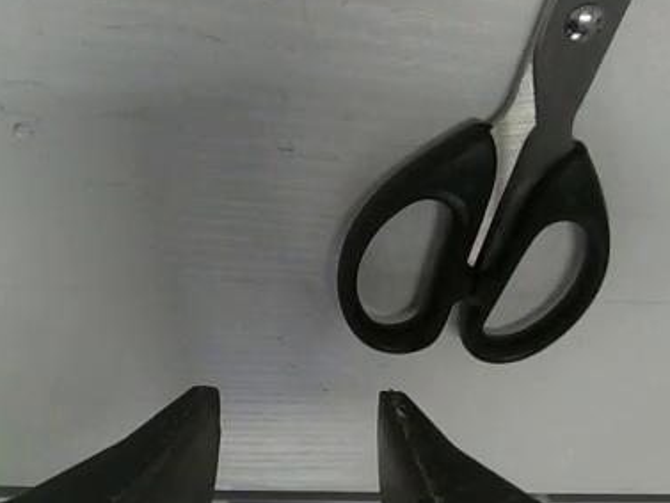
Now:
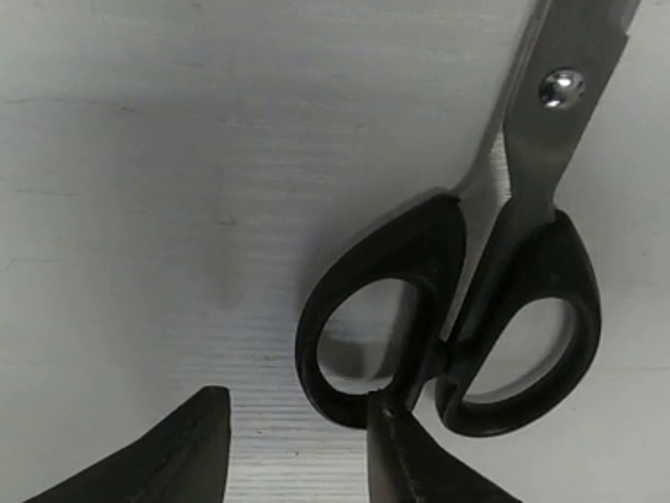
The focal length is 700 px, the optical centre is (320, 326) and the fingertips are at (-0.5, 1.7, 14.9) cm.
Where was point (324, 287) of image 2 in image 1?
[366, 214]
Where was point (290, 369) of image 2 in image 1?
[330, 298]
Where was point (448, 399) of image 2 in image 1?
[472, 323]
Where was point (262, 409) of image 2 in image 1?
[298, 341]
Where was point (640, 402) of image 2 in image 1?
[639, 335]
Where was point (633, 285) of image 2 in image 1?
[636, 216]
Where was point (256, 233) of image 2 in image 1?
[310, 160]
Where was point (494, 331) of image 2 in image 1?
[517, 253]
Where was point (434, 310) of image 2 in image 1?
[463, 234]
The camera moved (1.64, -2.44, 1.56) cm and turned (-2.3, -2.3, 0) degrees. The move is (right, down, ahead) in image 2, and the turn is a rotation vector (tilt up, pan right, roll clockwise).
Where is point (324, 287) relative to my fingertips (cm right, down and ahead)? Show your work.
Match in image 1: (366, 214)
Lens distortion: small
Corrected for the turn = (366, 214) rotated by (2.3, 2.3, 0) degrees = (395, 185)
Parallax in y = 185 - 287 = -102 px
Pixels from centre = 185 - 326 = -141 px
Depth = (focal length * move down - pixels from centre * move ahead) / parallax = (700 * (-2.44) - (-141) * 1.56) / (-102) = (-1708 - (-219.96)) / (-102) = -1488.04 / (-102) = 14.6 cm
Right of the camera = (x - centre x) * depth / focal length = (324 - 320) * 14.6 / 700 = 0.1 cm
Down from the camera = (y - centre y) * depth / focal length = (287 - 326) * 14.6 / 700 = -0.8 cm
From the fingertips = (right, down, depth) - fingertips = (0.1, -0.8, 14.6) - (-0.5, 1.7, 14.9) = (0.6, -2.5, -0.3) cm
Between the fingers? no
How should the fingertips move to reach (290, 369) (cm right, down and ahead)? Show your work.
Match in image 1: (330, 298)
Lens distortion: small
Corrected for the turn = (330, 298) rotated by (2.3, 2.3, 0) degrees = (358, 270)
Parallax in y = 270 - 369 = -99 px
Pixels from centre = 270 - 326 = -56 px
Depth = (focal length * move down - pixels from centre * move ahead) / parallax = (700 * (-2.44) - (-56) * 1.56) / (-99) = (-1708 - (-87.36)) / (-99) = -1620.64 / (-99) = 16.4 cm
Right of the camera = (x - centre x) * depth / focal length = (290 - 320) * 16.4 / 700 = -0.7 cm
Down from the camera = (y - centre y) * depth / focal length = (369 - 326) * 16.4 / 700 = 1.0 cm
From the fingertips = (right, down, depth) - fingertips = (-0.7, 1.0, 16.4) - (-0.5, 1.7, 14.9) = (-0.2, -0.7, 1.5) cm
Between the fingers? maybe
